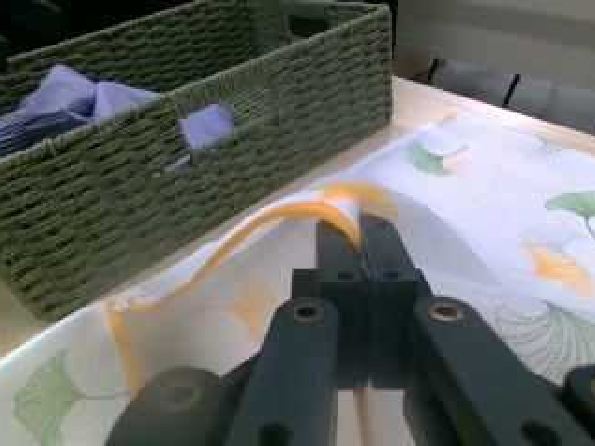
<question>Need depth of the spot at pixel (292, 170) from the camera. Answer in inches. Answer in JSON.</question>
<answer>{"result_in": 15.0}</answer>
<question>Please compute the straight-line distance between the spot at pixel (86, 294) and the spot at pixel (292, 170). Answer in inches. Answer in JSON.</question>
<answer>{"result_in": 7.8}</answer>
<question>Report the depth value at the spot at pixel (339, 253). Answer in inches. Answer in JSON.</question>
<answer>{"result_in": 3.6}</answer>
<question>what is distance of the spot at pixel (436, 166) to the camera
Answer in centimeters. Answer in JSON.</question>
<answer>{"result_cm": 36.9}</answer>
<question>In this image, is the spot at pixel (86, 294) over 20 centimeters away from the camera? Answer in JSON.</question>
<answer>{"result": true}</answer>
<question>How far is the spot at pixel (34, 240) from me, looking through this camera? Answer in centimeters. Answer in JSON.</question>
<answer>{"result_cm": 27.0}</answer>
